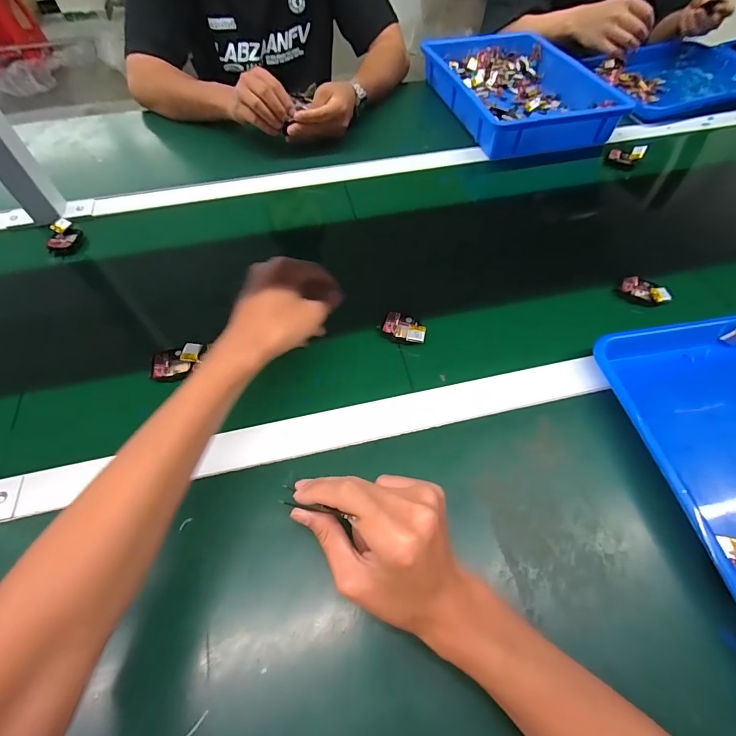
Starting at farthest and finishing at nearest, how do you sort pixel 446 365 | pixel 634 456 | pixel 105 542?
pixel 446 365
pixel 634 456
pixel 105 542

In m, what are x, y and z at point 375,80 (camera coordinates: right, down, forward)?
(0.013, -0.515, 0.698)

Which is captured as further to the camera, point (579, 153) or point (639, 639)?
point (579, 153)

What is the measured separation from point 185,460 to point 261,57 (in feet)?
2.996

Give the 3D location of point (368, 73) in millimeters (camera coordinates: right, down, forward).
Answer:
(0, -533, 704)

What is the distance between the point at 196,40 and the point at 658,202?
2260mm

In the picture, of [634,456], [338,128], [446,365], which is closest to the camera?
[634,456]

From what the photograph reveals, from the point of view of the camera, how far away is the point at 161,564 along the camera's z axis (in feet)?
1.055

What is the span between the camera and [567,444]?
1.227 feet

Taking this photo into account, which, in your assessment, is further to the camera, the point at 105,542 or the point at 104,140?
the point at 104,140

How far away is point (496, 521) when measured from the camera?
34.2 centimetres

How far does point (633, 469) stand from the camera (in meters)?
0.349

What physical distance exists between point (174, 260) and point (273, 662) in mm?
818

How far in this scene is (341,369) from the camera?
0.418m

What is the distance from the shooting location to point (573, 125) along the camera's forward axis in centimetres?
62.3

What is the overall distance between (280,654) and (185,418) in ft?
0.627

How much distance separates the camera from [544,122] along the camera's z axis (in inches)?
24.06

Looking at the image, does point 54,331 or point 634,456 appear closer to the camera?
point 634,456

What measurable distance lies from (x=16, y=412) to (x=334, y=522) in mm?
368

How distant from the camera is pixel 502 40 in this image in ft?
2.596

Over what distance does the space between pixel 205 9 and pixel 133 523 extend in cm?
94.5

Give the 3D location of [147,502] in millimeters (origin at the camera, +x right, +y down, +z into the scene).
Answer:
(-137, 84, 243)

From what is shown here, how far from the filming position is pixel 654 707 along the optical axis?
0.271 meters
